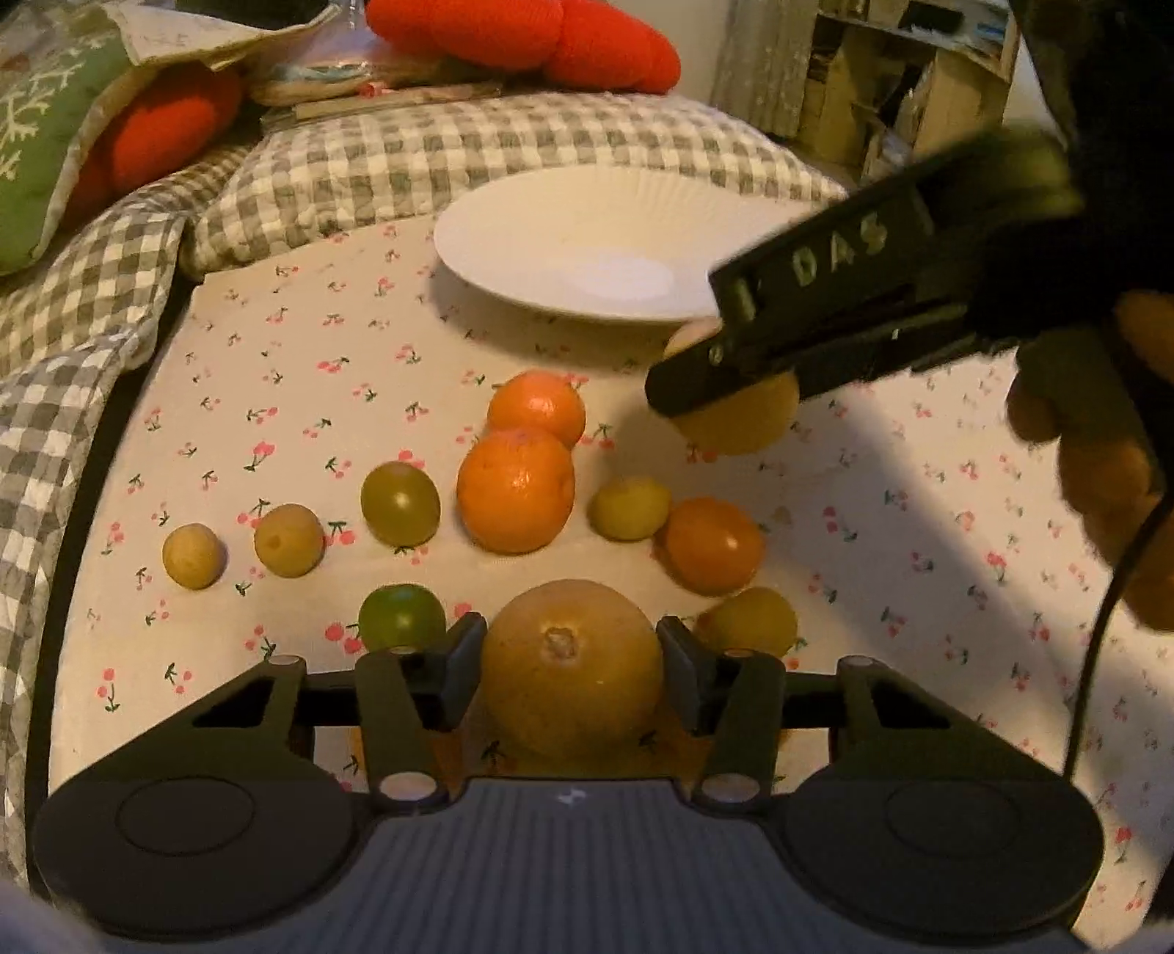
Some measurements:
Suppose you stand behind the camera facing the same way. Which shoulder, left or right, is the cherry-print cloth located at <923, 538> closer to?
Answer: right
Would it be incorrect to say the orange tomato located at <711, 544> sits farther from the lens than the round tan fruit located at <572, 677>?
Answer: no
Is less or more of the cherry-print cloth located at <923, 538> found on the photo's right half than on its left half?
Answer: more
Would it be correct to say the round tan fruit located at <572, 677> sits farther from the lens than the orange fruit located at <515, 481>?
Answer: no
